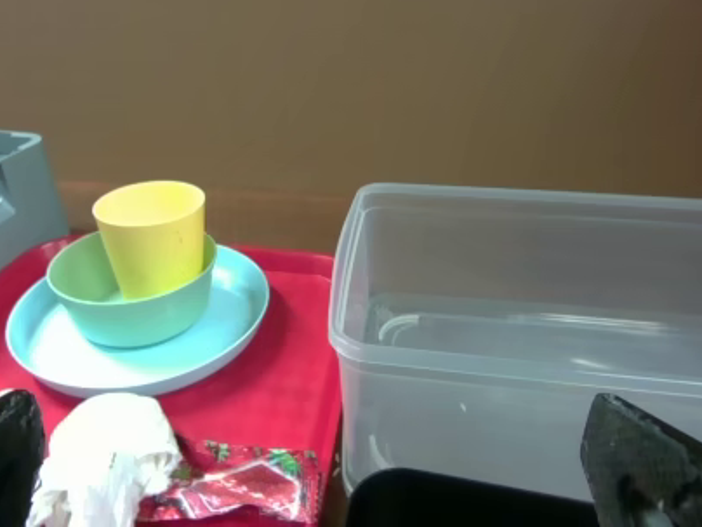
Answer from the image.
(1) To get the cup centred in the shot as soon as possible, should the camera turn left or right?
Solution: left
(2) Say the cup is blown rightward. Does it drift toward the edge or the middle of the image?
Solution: the middle
